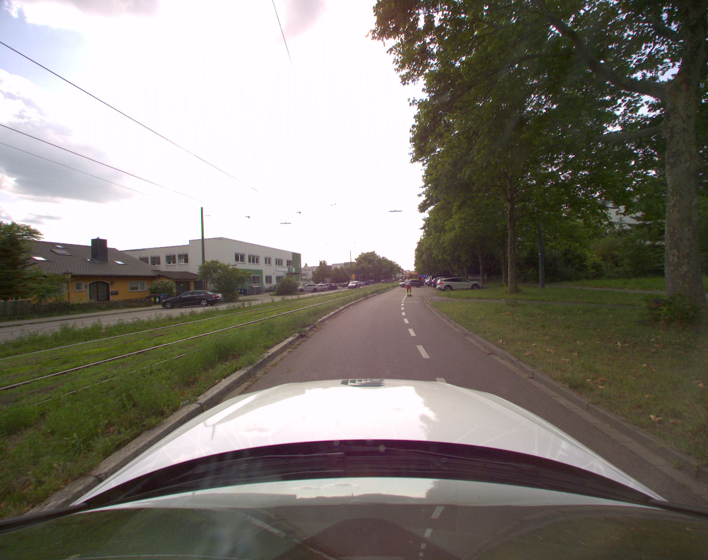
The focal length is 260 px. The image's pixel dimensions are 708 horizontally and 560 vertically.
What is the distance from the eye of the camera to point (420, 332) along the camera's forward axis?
24.2 feet

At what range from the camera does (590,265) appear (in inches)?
1041

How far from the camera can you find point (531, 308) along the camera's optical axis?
881cm

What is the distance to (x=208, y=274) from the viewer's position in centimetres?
2797

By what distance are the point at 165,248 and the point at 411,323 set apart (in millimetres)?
49545

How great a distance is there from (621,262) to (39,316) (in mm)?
46751

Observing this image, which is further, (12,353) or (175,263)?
(175,263)

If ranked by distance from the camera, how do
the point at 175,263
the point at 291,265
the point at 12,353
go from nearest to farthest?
1. the point at 12,353
2. the point at 175,263
3. the point at 291,265

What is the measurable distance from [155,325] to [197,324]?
148 centimetres

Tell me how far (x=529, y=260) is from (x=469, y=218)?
12.2 metres

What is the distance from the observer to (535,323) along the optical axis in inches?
285

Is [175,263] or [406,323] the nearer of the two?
[406,323]

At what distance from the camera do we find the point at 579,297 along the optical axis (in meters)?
13.6

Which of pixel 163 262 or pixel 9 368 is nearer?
pixel 9 368

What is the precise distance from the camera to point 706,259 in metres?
19.3

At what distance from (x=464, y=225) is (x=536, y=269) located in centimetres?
1513

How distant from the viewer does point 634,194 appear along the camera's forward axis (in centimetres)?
1135

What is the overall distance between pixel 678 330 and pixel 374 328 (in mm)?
6690

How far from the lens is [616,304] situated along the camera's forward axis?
35.7 feet

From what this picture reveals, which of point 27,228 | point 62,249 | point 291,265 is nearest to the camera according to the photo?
point 27,228

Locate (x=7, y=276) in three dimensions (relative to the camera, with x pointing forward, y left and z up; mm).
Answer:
(18828, 24972, 114)

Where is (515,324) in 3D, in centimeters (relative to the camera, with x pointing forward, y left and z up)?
(711, -420, -122)

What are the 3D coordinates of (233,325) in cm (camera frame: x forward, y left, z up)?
(1011, 477, -178)
